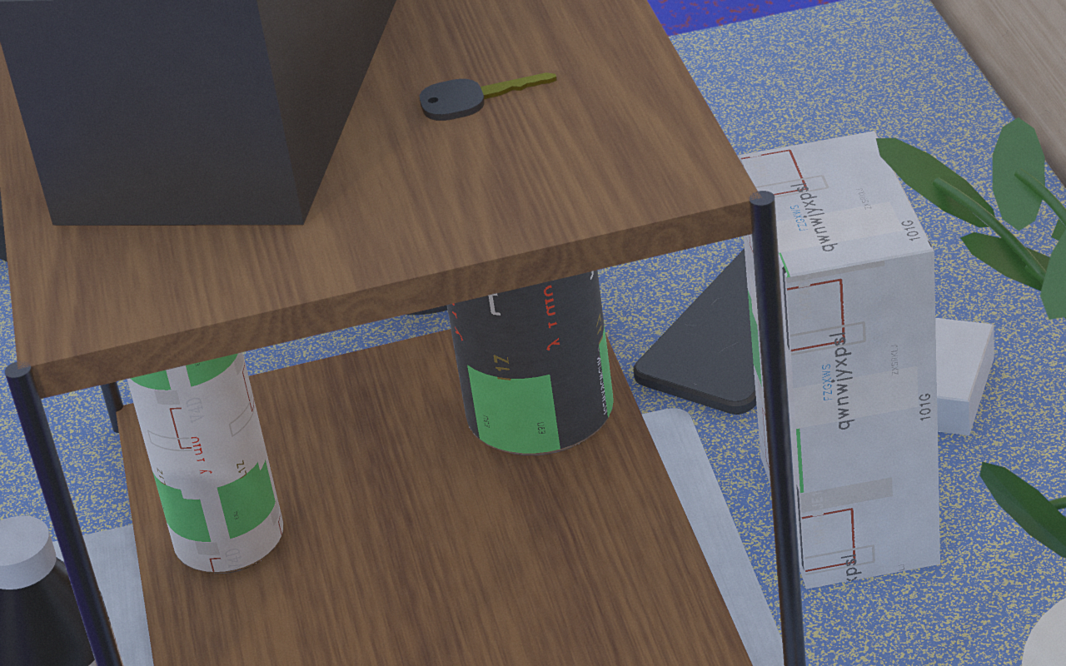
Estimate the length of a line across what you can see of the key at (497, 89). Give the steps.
Physical size ~ 5.1 cm
Edge pixels: (421, 106), (556, 77)
Size in the image = sqrt((556 - 421)**2 + (106 - 77)**2) = 138 px
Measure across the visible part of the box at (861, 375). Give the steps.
Physical size ~ 20.0 cm
Edge pixels: (826, 140), (891, 573)
Size in the image = sqrt((891 - 826)**2 + (573 - 140)**2) = 438 px
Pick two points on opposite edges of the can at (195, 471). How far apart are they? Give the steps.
Physical size ~ 5.2 cm
Edge pixels: (155, 481), (266, 455)
Size in the image = sqrt((266 - 155)**2 + (481 - 455)**2) = 114 px
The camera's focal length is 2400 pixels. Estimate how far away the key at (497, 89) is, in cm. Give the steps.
Distance from the camera = focal length * physical size / size in the image = 2400 * 5.1 / 138 = 88.7 cm
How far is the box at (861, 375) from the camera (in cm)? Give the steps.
Distance from the camera = focal length * physical size / size in the image = 2400 * 20.0 / 438 = 109.6 cm
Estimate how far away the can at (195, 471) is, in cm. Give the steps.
Distance from the camera = focal length * physical size / size in the image = 2400 * 5.2 / 114 = 109.5 cm
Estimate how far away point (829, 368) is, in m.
1.022
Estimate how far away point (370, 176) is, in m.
0.855
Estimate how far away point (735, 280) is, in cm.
127.9
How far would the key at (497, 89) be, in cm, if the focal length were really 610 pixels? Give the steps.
Distance from the camera = focal length * physical size / size in the image = 610 * 5.1 / 138 = 22.5 cm
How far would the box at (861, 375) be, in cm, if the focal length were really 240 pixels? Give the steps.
Distance from the camera = focal length * physical size / size in the image = 240 * 20.0 / 438 = 11.0 cm
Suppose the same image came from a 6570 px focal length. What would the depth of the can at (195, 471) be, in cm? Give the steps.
Distance from the camera = focal length * physical size / size in the image = 6570 * 5.2 / 114 = 299.7 cm
